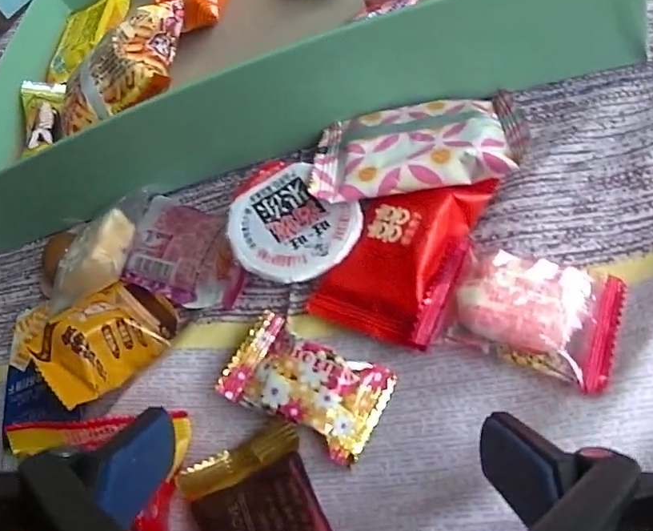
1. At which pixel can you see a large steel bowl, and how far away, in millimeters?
I don't see any large steel bowl in this image.
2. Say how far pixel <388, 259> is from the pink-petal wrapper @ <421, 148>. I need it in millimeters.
approx 42 mm
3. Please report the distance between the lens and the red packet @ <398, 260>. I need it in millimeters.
203 mm or so.
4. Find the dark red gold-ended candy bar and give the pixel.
<262, 517>
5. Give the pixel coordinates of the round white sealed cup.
<291, 229>
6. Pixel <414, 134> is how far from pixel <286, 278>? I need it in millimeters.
Roughly 73 mm.
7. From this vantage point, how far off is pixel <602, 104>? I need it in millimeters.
It's 218 mm away.
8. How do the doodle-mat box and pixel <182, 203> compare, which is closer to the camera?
This image doesn't seem to have a doodle-mat box in it.
